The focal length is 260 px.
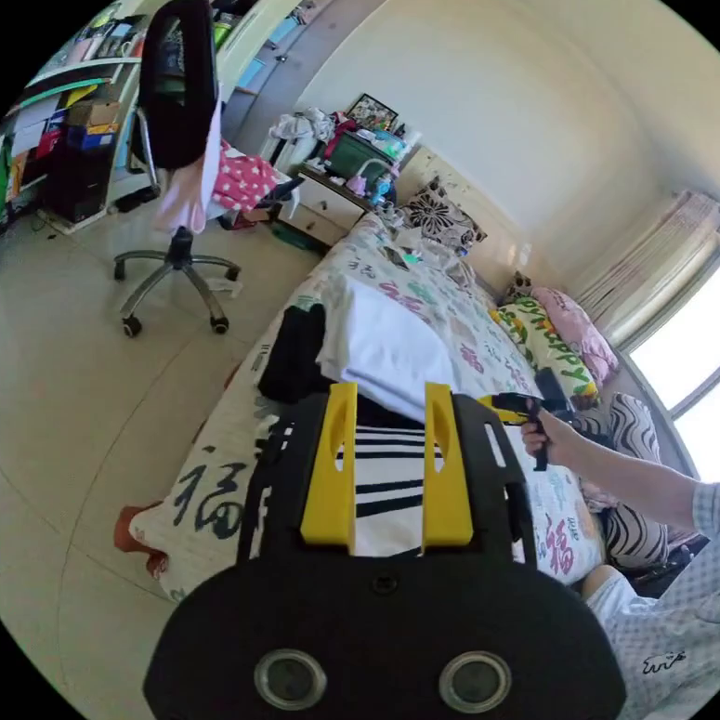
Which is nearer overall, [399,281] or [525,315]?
[399,281]

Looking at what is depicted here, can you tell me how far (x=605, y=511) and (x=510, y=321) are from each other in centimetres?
165.2

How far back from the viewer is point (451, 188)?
7.204ft

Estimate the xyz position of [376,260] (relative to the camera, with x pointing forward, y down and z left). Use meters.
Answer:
(1.369, -0.540, -0.082)

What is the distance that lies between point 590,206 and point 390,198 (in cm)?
232.7

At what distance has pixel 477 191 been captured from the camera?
2196 mm

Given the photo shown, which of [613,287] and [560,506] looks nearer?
[560,506]

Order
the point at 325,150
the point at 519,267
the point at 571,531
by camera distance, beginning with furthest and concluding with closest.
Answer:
the point at 519,267 > the point at 325,150 > the point at 571,531

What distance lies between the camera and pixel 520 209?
2.215m

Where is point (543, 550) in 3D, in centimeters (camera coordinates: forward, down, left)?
(57.7, 63.0, -59.4)

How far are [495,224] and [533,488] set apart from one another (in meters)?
2.615

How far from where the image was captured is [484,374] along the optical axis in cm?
116.0

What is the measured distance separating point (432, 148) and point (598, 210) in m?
2.058

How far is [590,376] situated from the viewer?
1.594 m

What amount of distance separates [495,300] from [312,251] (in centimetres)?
193.8

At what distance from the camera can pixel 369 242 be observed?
150.5cm

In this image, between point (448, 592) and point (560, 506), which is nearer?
point (448, 592)

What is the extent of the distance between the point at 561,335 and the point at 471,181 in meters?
1.767

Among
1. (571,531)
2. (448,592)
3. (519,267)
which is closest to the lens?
(448,592)

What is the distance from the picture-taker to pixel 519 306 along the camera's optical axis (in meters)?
2.212

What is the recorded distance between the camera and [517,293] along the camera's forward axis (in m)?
2.492

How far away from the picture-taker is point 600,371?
1.638 meters

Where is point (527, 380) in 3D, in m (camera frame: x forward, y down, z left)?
(1.500, 0.124, -1.102)
